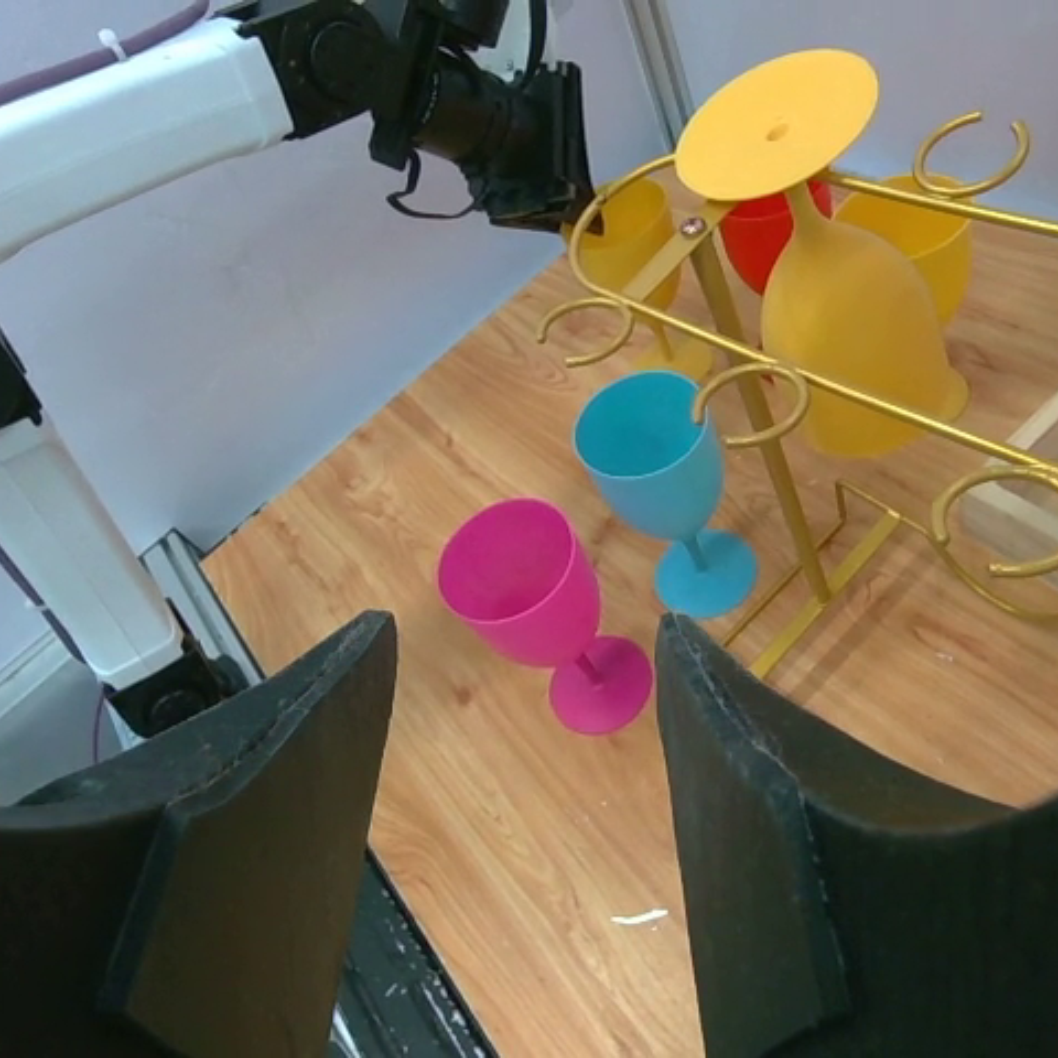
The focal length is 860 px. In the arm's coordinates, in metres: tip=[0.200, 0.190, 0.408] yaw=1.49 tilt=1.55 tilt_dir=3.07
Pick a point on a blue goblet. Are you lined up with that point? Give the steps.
Blue goblet: pixel (622, 417)
Going straight down, the gripper lands at: (808, 1016)
Error right in the picture ~ -0.042 m
Error up in the picture ~ 0.313 m
Picture right, in the arm's axes = (cos(yaw), sin(yaw)) = (cos(1.49), sin(1.49)) = (0.081, 0.997)
Picture up, in the arm's axes = (-sin(yaw), cos(yaw)) = (-0.997, 0.081)
Move = error right * picture right + error up * picture up = -0.042 * (0.081, 0.997) + 0.313 * (-0.997, 0.081) = (-0.315, -0.017) m
New position = tip + move = (0.200, 0.190) + (-0.315, -0.017) = (-0.115, 0.173) m
Distance to move = sqrt((-0.315)**2 + (-0.017)**2) = 0.315 m
Lined up (within 0.02 m)? 0.315 >= 0.02, so no
